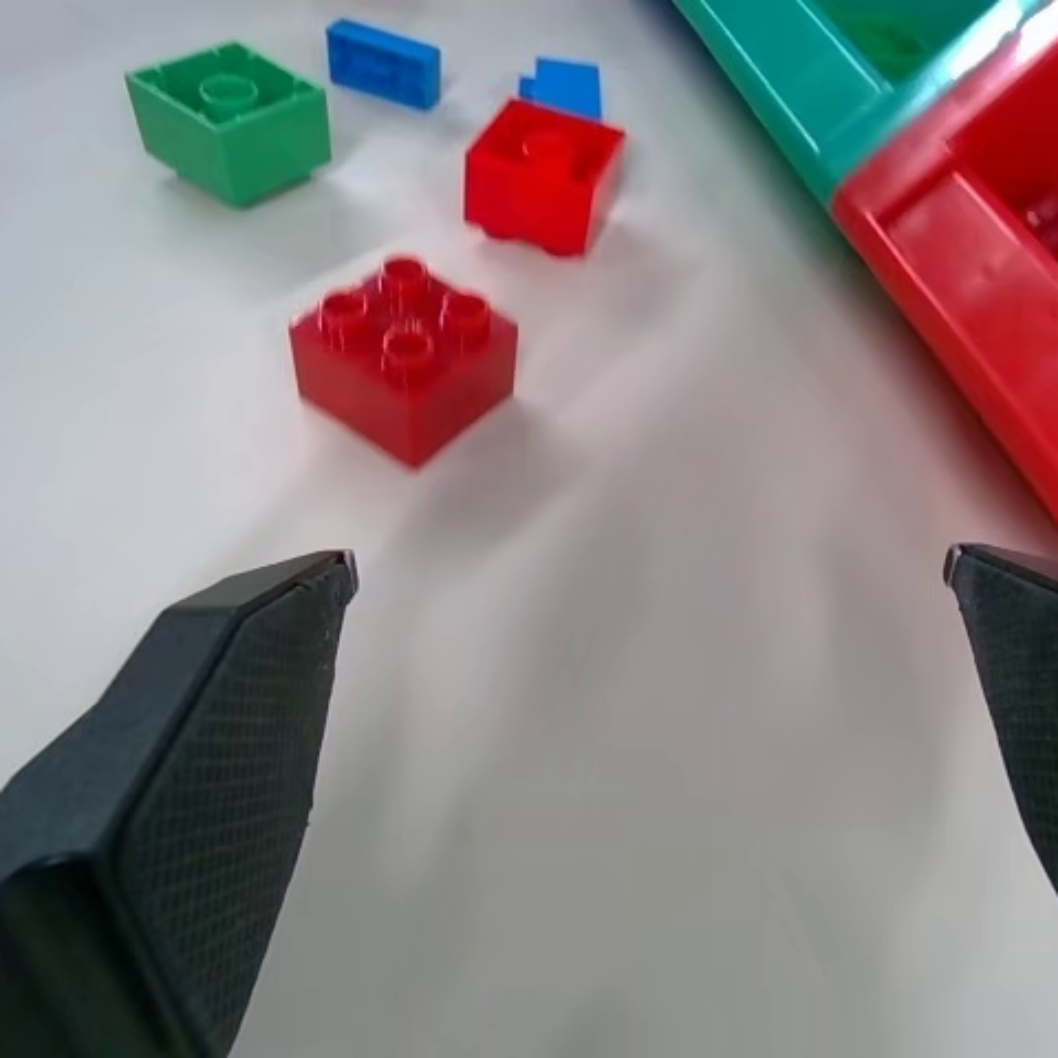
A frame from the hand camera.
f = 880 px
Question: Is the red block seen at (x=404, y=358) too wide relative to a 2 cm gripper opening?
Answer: Yes.

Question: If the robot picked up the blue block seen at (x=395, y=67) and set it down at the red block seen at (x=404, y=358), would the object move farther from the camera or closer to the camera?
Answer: Closer.

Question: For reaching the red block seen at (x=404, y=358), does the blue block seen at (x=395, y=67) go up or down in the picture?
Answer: Down.

